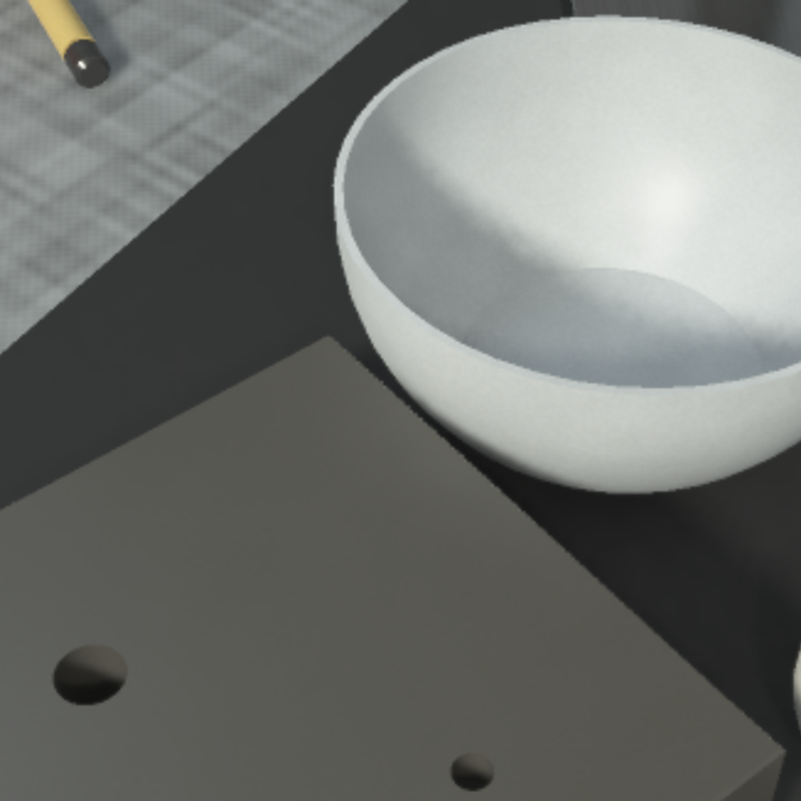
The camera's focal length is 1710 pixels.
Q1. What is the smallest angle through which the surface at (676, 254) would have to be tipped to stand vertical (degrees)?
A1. 45°

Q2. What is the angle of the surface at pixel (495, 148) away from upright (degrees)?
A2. 22°

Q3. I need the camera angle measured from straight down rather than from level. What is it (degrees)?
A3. 44°

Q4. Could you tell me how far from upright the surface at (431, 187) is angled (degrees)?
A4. 24°

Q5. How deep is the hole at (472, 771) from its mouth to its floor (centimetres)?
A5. 0.7cm

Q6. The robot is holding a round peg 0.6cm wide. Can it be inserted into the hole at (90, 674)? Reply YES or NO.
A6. YES

